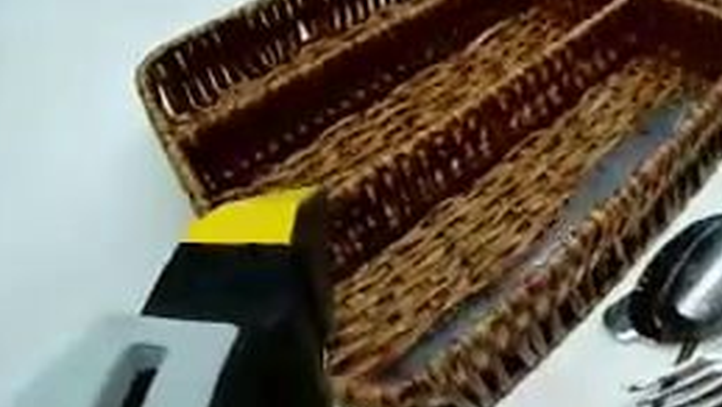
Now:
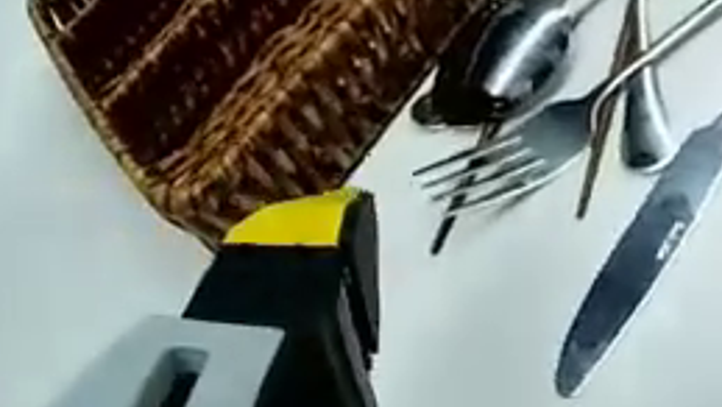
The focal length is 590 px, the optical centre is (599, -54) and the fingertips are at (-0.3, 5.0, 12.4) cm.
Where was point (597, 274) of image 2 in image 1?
out of view
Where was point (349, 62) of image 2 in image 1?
[569, 276]
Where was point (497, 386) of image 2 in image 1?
out of view
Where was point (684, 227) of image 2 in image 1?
out of view
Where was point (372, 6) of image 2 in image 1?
[602, 225]
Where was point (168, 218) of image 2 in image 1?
out of view
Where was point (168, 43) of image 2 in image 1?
[334, 199]
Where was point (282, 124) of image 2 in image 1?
[500, 335]
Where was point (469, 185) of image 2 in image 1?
[665, 400]
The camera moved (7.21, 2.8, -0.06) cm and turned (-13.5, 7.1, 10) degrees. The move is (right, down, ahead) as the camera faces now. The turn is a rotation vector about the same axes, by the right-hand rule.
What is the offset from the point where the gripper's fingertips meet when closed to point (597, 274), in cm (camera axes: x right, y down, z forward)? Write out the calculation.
Same point in image 1: out of view, so can't triangulate
Depth by eye ≈ 16.8 cm
Right of the camera ≈ -0.1 cm
Down from the camera ≈ 10.5 cm
From the fingertips = (right, down, depth) − fingertips = (-0.1, 10.5, 16.8) − (-0.3, 5.0, 12.4) = (0.2, 5.5, 4.4) cm
Would the fingertips close on that exact spot? no
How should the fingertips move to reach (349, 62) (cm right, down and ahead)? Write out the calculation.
Same point in image 1: (569, 276)
Lens distortion: too large to triangulate
Depth by eye ≈ 19.6 cm
Right of the camera ≈ -9.0 cm
Down from the camera ≈ 4.2 cm
From the fingertips = (right, down, depth) − fingertips = (-9.0, 4.2, 19.6) − (-0.3, 5.0, 12.4) = (-8.7, -0.8, 7.2) cm
Would the fingertips close on that exact spot? no
